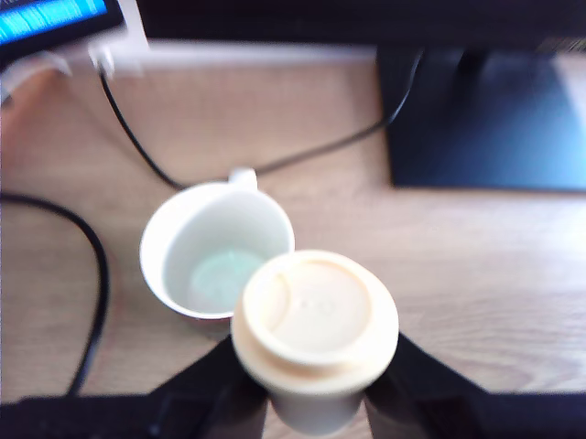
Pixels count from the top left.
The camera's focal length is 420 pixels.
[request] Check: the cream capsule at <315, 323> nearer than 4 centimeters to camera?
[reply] No
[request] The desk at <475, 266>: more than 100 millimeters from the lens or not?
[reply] Yes
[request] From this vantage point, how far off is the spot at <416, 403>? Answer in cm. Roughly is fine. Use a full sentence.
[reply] From the lens, the spot at <416, 403> is about 8 centimeters away.
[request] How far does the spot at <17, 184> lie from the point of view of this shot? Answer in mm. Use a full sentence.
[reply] In camera coordinates, the spot at <17, 184> has a depth of 323 millimeters.
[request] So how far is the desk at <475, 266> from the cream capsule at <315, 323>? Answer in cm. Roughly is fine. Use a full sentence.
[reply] A string stretched from the desk at <475, 266> to the cream capsule at <315, 323> would measure 23 centimeters.
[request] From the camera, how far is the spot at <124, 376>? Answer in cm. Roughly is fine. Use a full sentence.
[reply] In this image, the depth of the spot at <124, 376> is roughly 26 centimeters.
